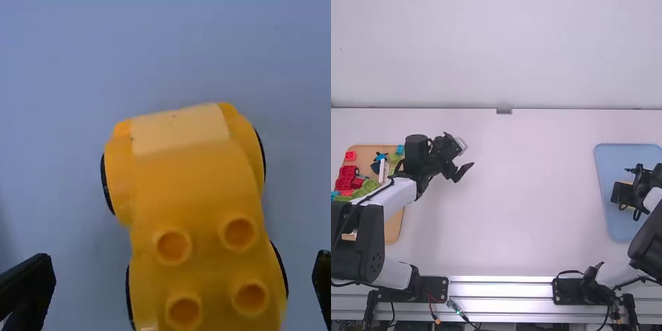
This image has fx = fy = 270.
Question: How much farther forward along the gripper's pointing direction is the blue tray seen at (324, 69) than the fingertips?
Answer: 7.2 cm

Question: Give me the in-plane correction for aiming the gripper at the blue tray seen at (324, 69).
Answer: 7.1 cm right; 5.9 cm up

